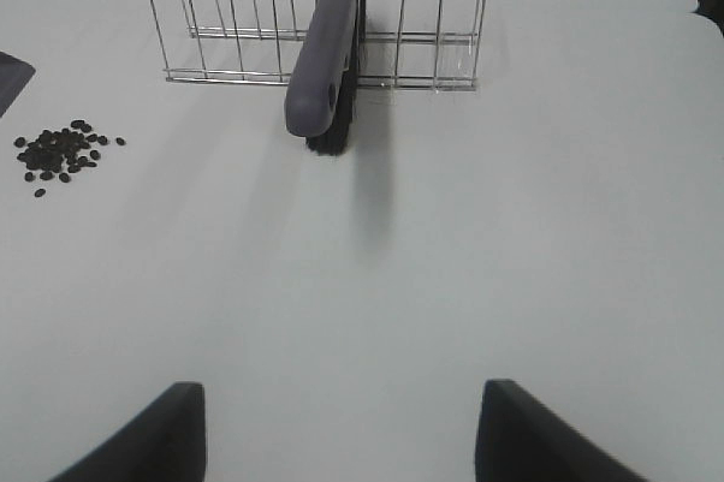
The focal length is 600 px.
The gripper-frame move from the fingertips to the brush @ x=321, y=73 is 0.5 centimetres left, 5.2 centimetres up and 27.4 centimetres forward.
